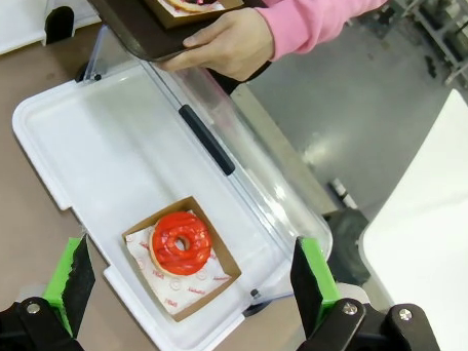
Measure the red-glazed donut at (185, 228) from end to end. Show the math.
Real span ~ 9.2 cm
Endpoints: (180, 211), (180, 275)
Span in the image = 275 - 211 = 64 px
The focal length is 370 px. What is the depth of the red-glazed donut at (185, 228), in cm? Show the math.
Distance = focal length * real span / span in the image = 370 * 9.2 / 64 = 53.2 cm
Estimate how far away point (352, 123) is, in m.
2.417
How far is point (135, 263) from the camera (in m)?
0.498
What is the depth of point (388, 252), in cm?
73.3
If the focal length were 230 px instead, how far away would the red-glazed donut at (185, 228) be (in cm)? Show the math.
Distance = focal length * real span / span in the image = 230 * 9.2 / 64 = 33.1 cm
